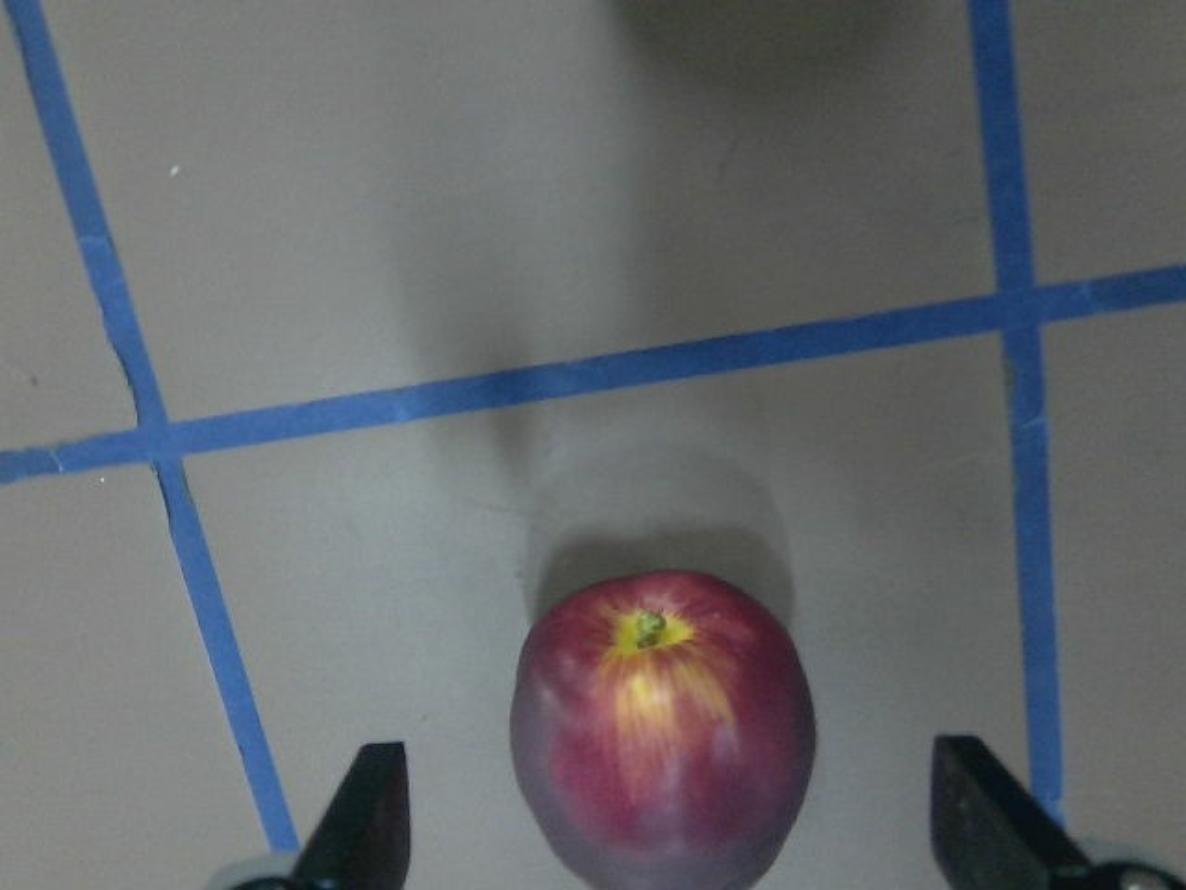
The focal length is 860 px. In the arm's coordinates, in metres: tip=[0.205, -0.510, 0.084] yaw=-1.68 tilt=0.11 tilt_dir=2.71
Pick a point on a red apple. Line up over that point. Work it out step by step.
Red apple: at (664, 724)
Going straight down, the gripper lands at: (656, 629)
Error right in the image: about 0.001 m
Error up in the image: about -0.016 m
Image right, in the arm's axes = (cos(yaw), sin(yaw)) = (cos(-1.68), sin(-1.68)) = (-0.109, -0.994)
Image up, in the arm's axes = (-sin(yaw), cos(yaw)) = (0.994, -0.109)
Move = error right * image right + error up * image up = 0.001 * (-0.109, -0.994) + (-0.016) * (0.994, -0.109) = (-0.016, 0.001) m
New position = tip + move = (0.205, -0.510) + (-0.016, 0.001) = (0.189, -0.509) m
Distance to move = sqrt((-0.016)^2 + 0.001^2) = 0.016 m
Already lined up (within 0.02 m)? 0.016 < 0.02, so yes
